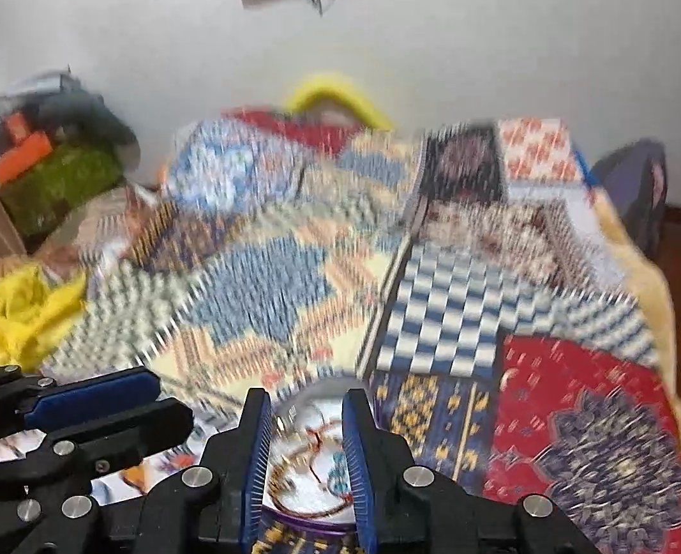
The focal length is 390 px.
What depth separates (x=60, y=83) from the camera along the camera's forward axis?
1.216 meters

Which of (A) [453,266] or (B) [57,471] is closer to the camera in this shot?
(B) [57,471]

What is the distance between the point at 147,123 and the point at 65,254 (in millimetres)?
806

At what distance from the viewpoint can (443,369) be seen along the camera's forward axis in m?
0.258

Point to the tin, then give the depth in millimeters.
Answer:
(307,511), 176 millimeters

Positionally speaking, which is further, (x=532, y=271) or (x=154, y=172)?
(x=154, y=172)

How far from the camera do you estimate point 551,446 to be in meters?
0.194

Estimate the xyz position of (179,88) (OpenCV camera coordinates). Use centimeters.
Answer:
(-61.2, -75.6, 133.7)

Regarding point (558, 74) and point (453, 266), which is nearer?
point (453, 266)

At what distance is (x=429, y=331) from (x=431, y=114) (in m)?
1.162

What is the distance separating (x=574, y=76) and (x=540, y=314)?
1.193 metres

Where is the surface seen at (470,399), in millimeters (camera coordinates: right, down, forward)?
(85, 76, 235)

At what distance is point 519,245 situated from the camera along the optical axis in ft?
1.465

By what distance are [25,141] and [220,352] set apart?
1480 millimetres

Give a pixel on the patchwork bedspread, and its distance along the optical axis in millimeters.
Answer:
(440,318), 294 millimeters

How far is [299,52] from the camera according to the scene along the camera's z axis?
1.195 m

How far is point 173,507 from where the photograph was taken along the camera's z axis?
5.9 centimetres

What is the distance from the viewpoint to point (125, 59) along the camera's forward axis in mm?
1257

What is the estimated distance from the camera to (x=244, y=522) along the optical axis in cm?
6.3
